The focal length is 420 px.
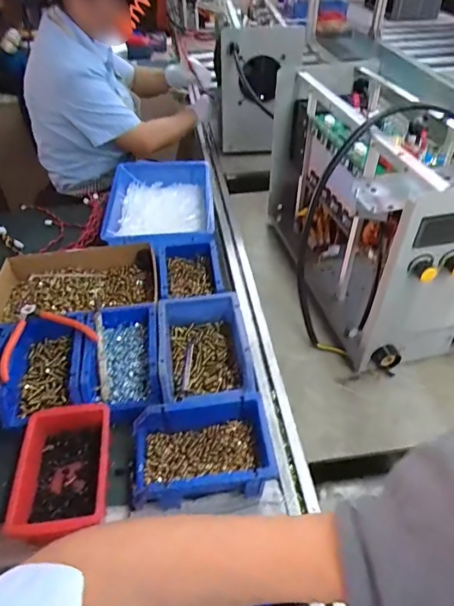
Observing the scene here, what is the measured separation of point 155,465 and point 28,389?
8.43 inches

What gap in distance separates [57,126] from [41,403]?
29.32 inches

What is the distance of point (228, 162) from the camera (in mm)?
1188

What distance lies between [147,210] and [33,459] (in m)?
0.555

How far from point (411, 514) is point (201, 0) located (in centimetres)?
248.6

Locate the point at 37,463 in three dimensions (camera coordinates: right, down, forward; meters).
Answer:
(-0.228, 0.193, 0.508)

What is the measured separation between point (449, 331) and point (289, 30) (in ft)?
2.738

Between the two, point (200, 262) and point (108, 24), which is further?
point (108, 24)

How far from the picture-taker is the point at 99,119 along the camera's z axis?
105.7 centimetres

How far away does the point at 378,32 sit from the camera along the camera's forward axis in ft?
6.698

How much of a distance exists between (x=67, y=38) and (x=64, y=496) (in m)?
1.002

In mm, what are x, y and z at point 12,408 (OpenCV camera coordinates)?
(-282, 139, 556)

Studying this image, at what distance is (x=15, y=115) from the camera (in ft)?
4.684

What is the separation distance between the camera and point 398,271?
20.01 inches

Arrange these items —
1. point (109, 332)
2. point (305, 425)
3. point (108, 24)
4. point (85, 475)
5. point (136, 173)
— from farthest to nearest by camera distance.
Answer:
point (108, 24), point (136, 173), point (109, 332), point (305, 425), point (85, 475)

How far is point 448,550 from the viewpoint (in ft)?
0.691

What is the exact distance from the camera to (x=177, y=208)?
3.059 feet

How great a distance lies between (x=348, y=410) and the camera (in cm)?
61.7

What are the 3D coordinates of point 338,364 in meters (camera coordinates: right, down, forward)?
(0.178, 0.098, 0.678)

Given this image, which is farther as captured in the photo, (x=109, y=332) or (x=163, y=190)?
(x=163, y=190)

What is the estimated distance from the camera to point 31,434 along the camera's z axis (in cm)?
50.4

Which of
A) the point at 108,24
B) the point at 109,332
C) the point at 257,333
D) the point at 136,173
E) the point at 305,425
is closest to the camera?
the point at 305,425

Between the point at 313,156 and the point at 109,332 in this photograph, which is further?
the point at 313,156
